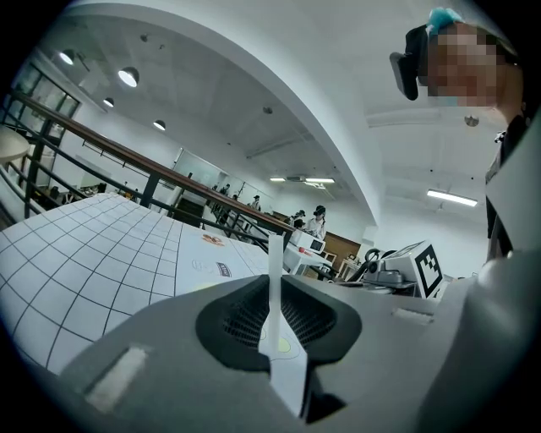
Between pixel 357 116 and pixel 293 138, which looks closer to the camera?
pixel 357 116

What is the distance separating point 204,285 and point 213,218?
371.7 cm

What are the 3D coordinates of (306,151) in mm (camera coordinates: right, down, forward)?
(1031, -1951, 3687)

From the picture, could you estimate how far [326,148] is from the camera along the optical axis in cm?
144.1

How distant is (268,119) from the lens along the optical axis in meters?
3.040

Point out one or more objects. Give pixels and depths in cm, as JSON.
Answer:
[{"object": "thin white straw", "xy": [275, 262], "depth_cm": 10.0}]

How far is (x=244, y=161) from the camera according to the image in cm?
560.5

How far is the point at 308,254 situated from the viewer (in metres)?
1.551

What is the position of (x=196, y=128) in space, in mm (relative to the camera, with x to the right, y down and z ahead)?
(-3098, -3479, 4114)

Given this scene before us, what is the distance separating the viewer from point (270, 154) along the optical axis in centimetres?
484.7

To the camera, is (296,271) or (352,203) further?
(352,203)

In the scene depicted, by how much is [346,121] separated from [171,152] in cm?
600.2

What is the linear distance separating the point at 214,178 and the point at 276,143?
3.266 m

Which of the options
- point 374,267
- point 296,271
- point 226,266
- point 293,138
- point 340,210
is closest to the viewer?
point 374,267

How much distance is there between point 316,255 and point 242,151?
17.958 feet

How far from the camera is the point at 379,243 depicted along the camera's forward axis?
10.020ft

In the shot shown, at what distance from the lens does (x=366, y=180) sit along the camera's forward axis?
206.2cm

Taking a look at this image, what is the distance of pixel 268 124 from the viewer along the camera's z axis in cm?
325.6
